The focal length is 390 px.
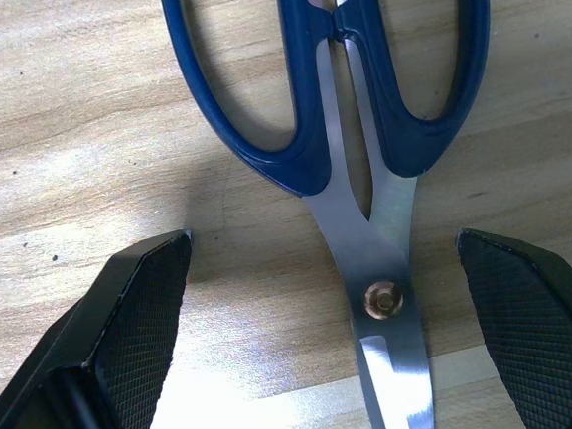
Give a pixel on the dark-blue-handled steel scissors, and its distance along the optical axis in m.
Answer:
(359, 157), 0.106 m

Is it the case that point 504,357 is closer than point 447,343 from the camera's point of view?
Yes

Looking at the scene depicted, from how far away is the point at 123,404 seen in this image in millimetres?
65

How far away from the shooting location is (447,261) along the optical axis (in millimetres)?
108

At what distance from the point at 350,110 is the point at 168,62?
5.1cm

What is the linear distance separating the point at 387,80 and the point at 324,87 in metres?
0.017

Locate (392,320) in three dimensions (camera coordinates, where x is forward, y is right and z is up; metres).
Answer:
(0.104, 0.028, -0.028)

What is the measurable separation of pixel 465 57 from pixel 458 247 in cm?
5.3

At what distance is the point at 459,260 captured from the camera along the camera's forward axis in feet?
0.356

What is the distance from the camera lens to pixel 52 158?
0.349ft

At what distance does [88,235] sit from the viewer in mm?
106

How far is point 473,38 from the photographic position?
106 mm

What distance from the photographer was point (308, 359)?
4.28 inches

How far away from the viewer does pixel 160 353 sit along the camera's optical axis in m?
0.081

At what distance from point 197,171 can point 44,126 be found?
0.043m

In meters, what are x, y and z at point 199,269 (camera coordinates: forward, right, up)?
(0.108, -0.024, -0.015)
